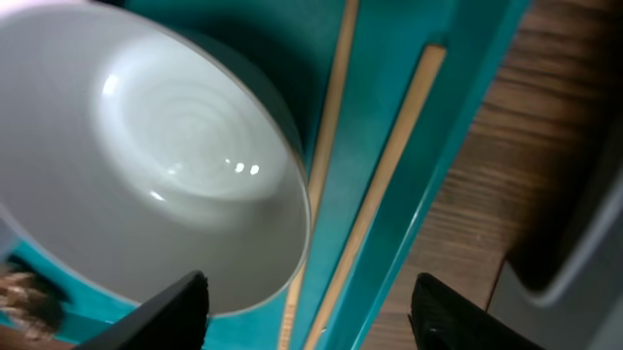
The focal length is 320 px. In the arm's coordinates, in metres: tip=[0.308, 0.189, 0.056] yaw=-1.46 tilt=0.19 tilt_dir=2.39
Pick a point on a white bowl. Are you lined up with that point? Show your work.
White bowl: at (152, 180)
Going straight down, the gripper lands at: (328, 182)
Gap right in the image: about -0.088 m
Gap up in the image: about -0.005 m
Image right, in the arm's axes = (cos(yaw), sin(yaw)) = (cos(-1.46), sin(-1.46)) = (0.111, -0.994)
Image up, in the arm's axes = (-sin(yaw), cos(yaw)) = (0.994, 0.111)
Move = gap right * image right + gap up * image up = -0.088 * (0.111, -0.994) + (-0.005) * (0.994, 0.111) = (-0.015, 0.087) m
Target = tip + move = (0.308, 0.189) + (-0.015, 0.087) = (0.293, 0.276) m
Length of the move = sqrt((-0.015)^2 + 0.087^2) = 0.088 m
Lined up (within 0.02 m)? 0.088 >= 0.02, so no
